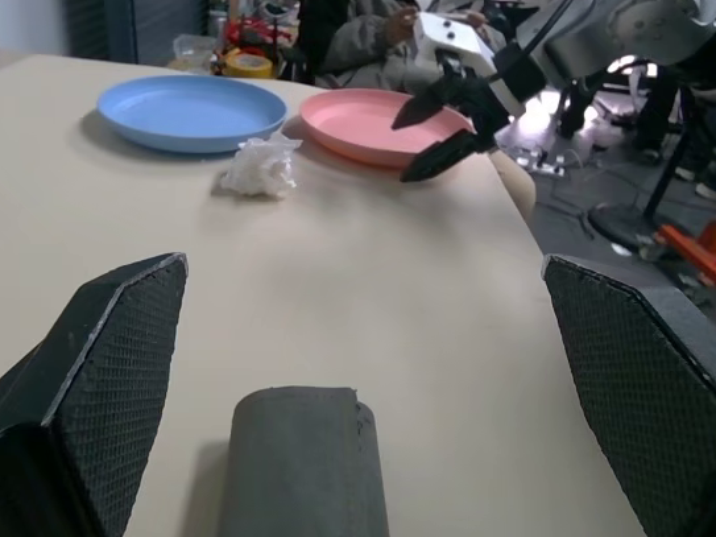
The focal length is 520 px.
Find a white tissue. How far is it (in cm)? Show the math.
Location: (260, 169)
Edge pixels: (256, 194), (262, 140)
Size in the image = sqrt((262 - 256)^2 + (194 - 140)^2) = 54 px
Real size: about 4.4 cm
Depth = focal length * real size / size in the image = 520 * 4.4 / 54 = 42.4 cm
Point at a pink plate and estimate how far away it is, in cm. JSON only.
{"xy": [348, 120], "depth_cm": 60.1}
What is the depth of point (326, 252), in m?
0.370
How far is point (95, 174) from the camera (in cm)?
43.2
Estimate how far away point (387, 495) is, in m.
0.216
